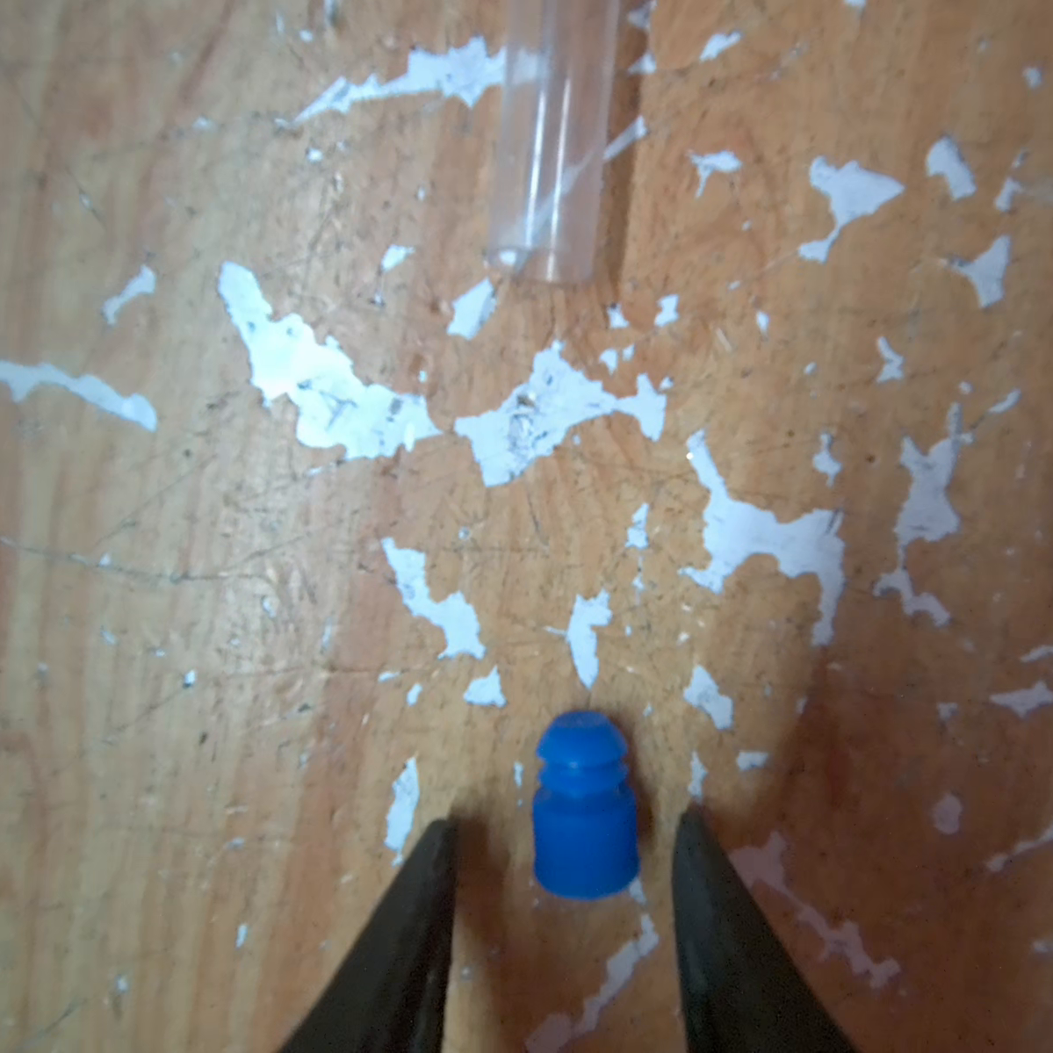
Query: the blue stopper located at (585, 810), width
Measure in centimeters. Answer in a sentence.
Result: The real width of the blue stopper located at (585, 810) is roughly 1.6 centimetres.
